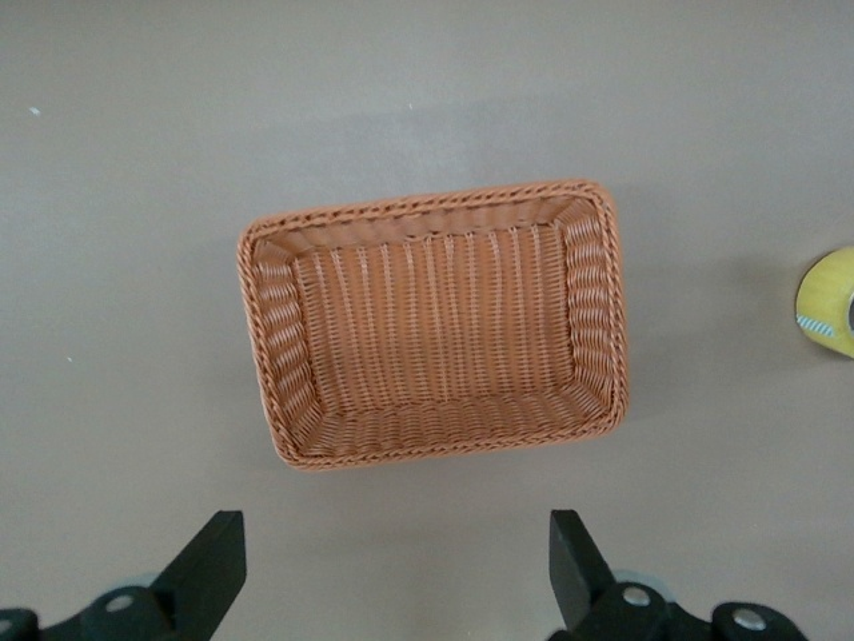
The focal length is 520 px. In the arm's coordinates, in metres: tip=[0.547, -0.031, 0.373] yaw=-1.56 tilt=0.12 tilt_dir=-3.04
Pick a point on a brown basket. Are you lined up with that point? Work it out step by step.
Brown basket: pixel (441, 323)
Spot straight below the gripper: (416, 313)
Gap right in the picture ≈ 0.025 m
Gap up in the picture ≈ -0.011 m
Picture right, in the arm's axes = (cos(yaw), sin(yaw)) = (cos(-1.56), sin(-1.56)) = (0.011, -1.000)
Picture up, in the arm's axes = (-sin(yaw), cos(yaw)) = (1.000, 0.011)
Move = gap right · picture right + gap up · picture up = 0.025 · (0.011, -1.000) + (-0.011) · (1.000, 0.011) = (-0.011, -0.025) m
Target = tip + move = (0.547, -0.031) + (-0.011, -0.025) = (0.536, -0.056) m
Distance to move = √((-0.011)² + (-0.025)²) = 0.027 m
Lined up (within 0.02 m)? 0.027 ≥ 0.02, so no
